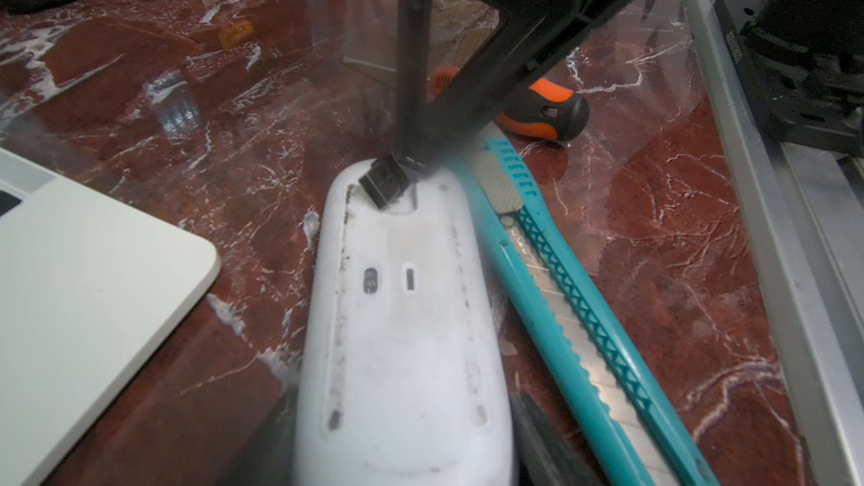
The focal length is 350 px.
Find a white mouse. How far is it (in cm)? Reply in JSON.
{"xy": [405, 435], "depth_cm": 7.5}
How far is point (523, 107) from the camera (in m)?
0.174
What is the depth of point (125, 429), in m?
0.099
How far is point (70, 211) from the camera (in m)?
0.138
